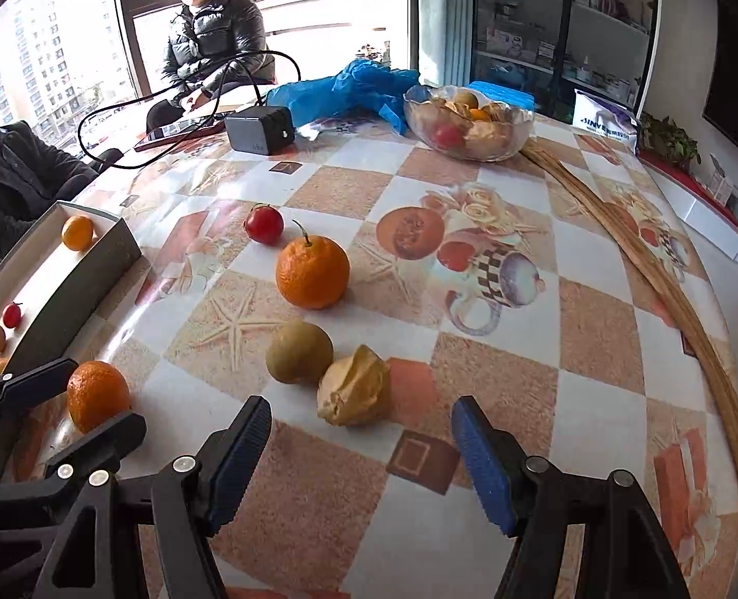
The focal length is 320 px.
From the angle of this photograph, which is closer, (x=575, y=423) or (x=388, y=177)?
(x=575, y=423)

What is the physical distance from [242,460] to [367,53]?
1.315 metres

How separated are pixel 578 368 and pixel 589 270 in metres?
0.079

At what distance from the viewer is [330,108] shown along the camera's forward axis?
30.9 cm

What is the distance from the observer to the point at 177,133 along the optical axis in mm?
353

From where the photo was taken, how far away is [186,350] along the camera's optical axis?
141 millimetres

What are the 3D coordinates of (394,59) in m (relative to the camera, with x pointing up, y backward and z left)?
(1.006, -1.047, -0.110)

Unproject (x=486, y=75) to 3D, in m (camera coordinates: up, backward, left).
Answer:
(1.171, -1.271, -0.614)

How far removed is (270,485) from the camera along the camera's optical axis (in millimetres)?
103

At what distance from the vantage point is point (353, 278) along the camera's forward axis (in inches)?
6.63

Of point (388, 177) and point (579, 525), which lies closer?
point (579, 525)

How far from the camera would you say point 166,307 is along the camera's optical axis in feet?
0.522

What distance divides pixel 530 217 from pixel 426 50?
1316mm

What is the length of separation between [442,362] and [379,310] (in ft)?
0.131

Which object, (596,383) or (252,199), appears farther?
(252,199)

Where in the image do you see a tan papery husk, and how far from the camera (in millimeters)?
[354,386], 105 millimeters

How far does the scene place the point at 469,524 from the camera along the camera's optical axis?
0.302ft

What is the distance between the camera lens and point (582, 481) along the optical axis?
0.062 metres
